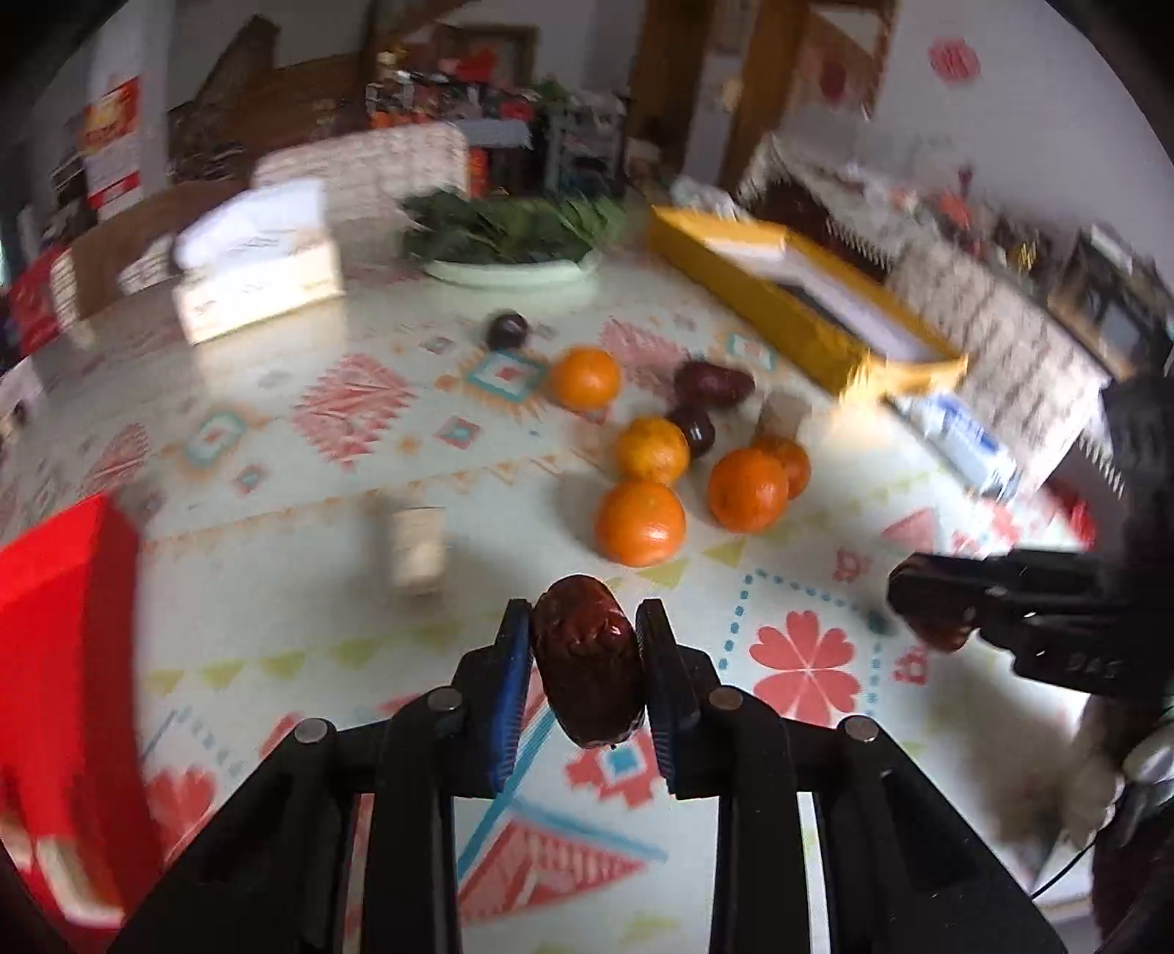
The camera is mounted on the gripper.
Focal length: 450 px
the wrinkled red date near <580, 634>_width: 0.024 m.
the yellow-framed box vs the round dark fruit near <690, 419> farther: The yellow-framed box.
